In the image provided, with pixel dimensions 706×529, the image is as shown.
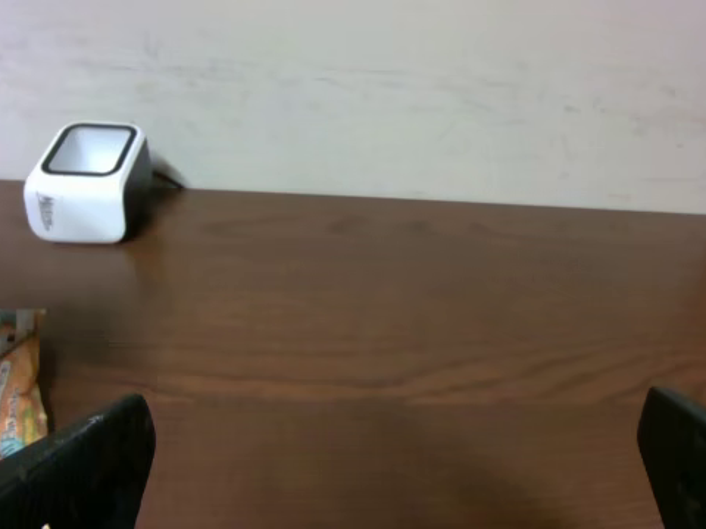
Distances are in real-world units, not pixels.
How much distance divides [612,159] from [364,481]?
51.0 centimetres

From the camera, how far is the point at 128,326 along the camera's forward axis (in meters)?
0.375

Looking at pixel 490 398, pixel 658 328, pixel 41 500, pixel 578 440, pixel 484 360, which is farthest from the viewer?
pixel 658 328

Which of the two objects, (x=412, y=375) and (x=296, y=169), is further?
(x=296, y=169)

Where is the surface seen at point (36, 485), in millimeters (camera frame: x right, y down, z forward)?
(-42, 29, 66)

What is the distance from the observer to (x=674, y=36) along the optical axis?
0.500 m

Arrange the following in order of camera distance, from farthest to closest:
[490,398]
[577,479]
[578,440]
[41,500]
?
1. [490,398]
2. [578,440]
3. [577,479]
4. [41,500]

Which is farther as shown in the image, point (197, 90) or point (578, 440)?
point (197, 90)

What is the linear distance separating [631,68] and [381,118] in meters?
0.292

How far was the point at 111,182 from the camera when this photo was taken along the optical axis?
1.489ft

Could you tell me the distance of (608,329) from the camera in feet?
1.285

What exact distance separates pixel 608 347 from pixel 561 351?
0.042 m

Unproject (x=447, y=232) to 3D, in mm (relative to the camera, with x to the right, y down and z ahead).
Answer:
(108, -36, 533)

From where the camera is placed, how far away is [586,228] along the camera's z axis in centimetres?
55.8

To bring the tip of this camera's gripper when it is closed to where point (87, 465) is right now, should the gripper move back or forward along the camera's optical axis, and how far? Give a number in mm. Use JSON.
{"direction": "back", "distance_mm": 20}

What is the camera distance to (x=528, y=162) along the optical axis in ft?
1.896

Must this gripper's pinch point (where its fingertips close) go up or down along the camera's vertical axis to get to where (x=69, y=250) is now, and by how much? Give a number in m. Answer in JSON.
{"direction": "up", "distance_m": 0.048}

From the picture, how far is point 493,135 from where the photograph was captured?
0.562 meters

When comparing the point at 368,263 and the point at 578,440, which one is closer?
the point at 578,440

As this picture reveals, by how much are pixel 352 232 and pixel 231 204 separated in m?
0.152

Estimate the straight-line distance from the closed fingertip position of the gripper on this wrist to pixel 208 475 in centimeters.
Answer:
21.2

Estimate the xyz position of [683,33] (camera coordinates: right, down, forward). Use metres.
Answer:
(0.367, -0.258, 0.499)

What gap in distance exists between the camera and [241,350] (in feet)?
1.174

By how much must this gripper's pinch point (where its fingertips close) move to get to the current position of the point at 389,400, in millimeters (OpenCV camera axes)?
(18, 57, 225)

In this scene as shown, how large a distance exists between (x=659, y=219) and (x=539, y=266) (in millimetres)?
248

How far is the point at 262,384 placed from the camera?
329mm

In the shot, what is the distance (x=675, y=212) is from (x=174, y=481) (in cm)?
65.9
